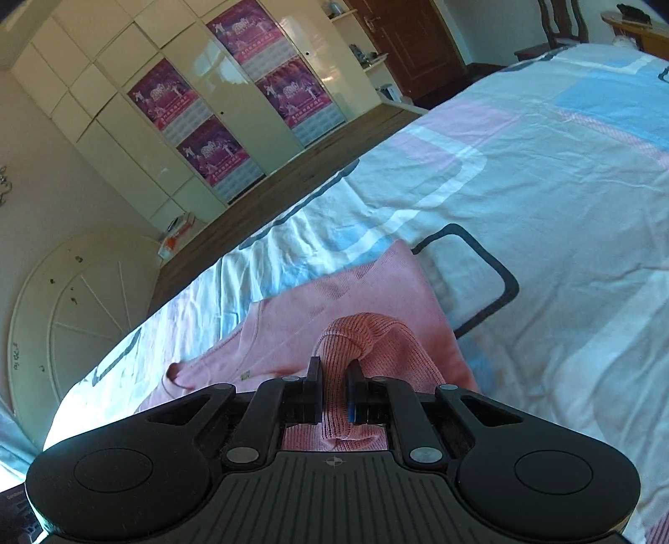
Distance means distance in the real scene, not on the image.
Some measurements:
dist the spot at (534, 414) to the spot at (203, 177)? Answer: About 8.2 ft apart.
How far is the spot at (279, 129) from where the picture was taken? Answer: I'd say 6.9 ft.
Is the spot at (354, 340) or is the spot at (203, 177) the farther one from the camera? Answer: I'd go with the spot at (203, 177).
